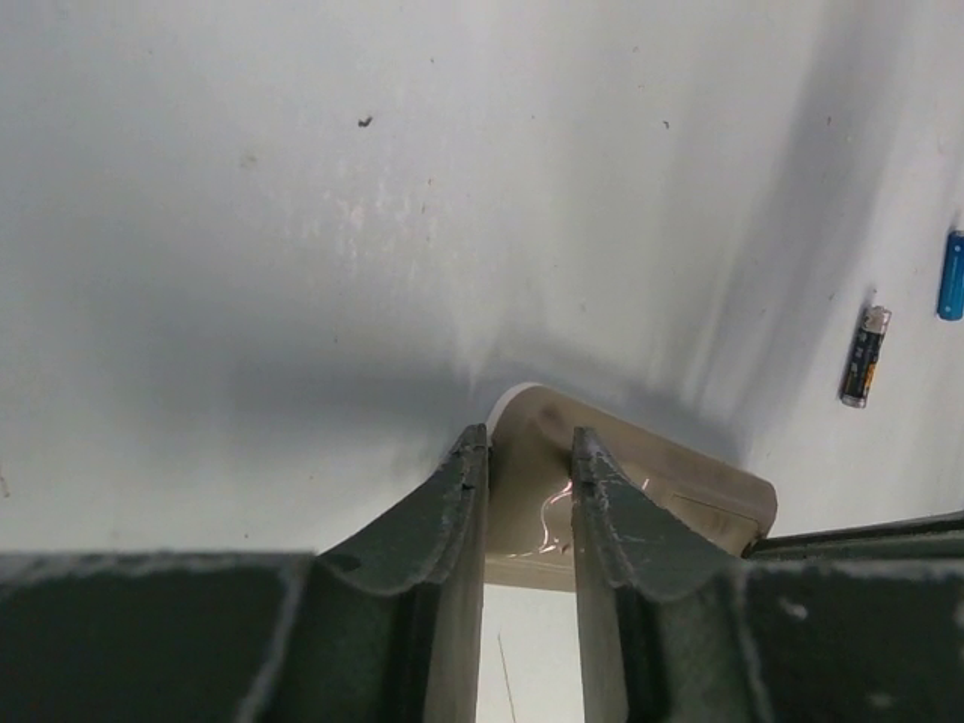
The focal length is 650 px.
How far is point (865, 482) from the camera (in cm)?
32.5
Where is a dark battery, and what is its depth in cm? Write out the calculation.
Location: (862, 360)
Edges: (850, 405), (878, 305)
Size in pixels = sqrt((878 - 850)**2 + (405 - 305)**2) = 104 px
True size ~ 4.3 cm
Depth = focal length * true size / size in pixels = 650 * 4.3 / 104 = 26.9 cm
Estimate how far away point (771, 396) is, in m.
0.240
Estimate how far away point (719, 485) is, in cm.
19.7
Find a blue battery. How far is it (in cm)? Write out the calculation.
Location: (955, 277)
Edges: (948, 319), (963, 231)
Size in pixels = sqrt((963 - 948)**2 + (319 - 231)**2) = 89 px
True size ~ 4.2 cm
Depth = focal length * true size / size in pixels = 650 * 4.2 / 89 = 30.7 cm
